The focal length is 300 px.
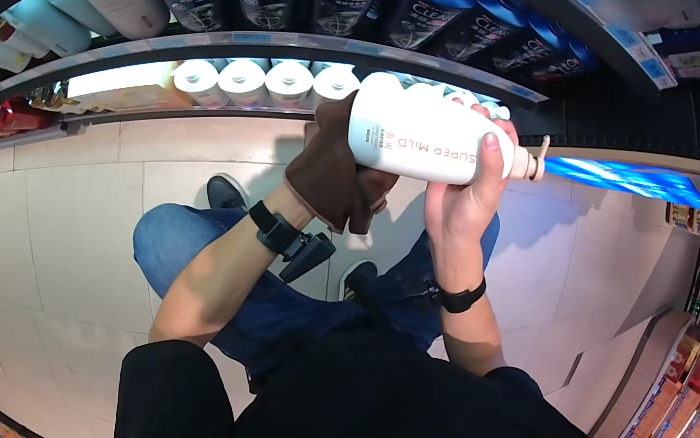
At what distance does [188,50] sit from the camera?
38.3 centimetres

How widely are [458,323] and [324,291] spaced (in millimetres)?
598

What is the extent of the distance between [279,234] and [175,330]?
0.17 meters

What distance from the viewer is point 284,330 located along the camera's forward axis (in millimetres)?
475

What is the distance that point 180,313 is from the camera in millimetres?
289

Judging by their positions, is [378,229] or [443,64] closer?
[443,64]

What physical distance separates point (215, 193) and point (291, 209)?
544 millimetres

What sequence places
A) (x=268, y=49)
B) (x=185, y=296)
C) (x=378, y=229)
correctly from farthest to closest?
(x=378, y=229)
(x=268, y=49)
(x=185, y=296)

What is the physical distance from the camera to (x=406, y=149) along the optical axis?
0.920 ft

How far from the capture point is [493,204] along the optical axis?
284 mm

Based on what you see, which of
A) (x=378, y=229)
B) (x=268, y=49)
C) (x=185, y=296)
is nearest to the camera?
(x=185, y=296)

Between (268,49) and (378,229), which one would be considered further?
(378,229)

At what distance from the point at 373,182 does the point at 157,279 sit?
296 mm

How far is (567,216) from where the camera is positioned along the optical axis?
1116 millimetres

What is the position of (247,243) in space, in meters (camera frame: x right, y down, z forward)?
(-0.109, 0.026, 0.309)

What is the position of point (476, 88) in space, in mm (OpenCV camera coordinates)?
(256, -258, 524)

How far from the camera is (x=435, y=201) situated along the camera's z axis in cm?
32.9

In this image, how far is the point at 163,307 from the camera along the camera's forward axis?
302 millimetres

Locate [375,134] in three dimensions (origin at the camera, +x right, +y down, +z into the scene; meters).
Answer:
(0.026, -0.081, 0.282)

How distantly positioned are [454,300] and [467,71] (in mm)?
367

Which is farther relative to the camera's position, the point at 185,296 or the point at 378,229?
the point at 378,229

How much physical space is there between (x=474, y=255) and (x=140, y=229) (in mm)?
420

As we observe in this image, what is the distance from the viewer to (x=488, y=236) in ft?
2.04
